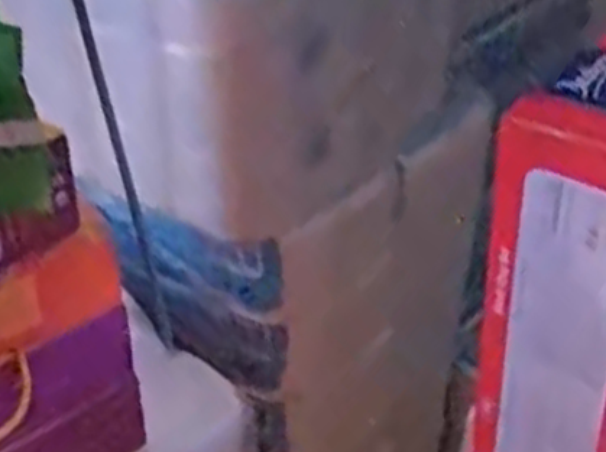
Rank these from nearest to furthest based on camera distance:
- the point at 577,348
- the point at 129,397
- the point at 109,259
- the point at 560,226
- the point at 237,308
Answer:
the point at 560,226, the point at 577,348, the point at 109,259, the point at 129,397, the point at 237,308

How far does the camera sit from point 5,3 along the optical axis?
3.338ft

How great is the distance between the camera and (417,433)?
120.6 centimetres

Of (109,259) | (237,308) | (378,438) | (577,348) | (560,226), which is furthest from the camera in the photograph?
(378,438)

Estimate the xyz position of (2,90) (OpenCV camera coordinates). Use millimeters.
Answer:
(-142, -64, 508)

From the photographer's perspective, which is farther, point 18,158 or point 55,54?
point 55,54

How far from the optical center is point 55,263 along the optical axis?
24.90 inches

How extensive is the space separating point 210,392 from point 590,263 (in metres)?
0.399

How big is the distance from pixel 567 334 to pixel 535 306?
0.082ft

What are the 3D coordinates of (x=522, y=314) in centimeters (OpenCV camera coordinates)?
(12.3, 4.9, 57.6)

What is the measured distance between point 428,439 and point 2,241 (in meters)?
0.731

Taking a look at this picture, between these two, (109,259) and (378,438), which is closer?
(109,259)

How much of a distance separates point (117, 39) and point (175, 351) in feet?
0.852

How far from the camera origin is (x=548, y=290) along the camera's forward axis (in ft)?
1.832

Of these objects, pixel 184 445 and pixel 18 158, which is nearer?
pixel 18 158

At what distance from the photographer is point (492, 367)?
1.987 feet

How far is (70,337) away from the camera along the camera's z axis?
0.674 m

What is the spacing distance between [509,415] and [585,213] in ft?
0.526

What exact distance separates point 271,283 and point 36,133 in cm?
46.6

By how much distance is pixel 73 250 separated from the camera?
0.636 metres

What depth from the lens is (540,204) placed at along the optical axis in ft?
1.713

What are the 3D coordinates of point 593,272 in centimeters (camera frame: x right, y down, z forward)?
(15.1, 2.4, 53.4)

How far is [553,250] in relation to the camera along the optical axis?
537 mm
